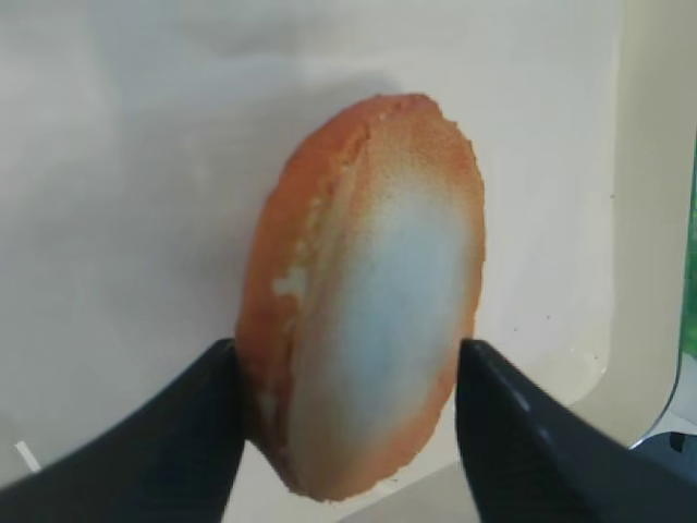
What distance is the surface at 59,318 from the camera at? A rough figure will do.
13 cm
Measure the straight-line distance from the surface at 59,318 to the surface at 634,481. A rough figure will do.
13 cm
Tell me the distance between the surface at 298,226 and the surface at 505,90. A rough figure will do.
10 cm
Can you tell how far the surface at 634,481 is from the camera? A rough figure will do.
7 cm
Find the distance between the surface at 191,280 and the camera. A rough figure will do.
14 cm
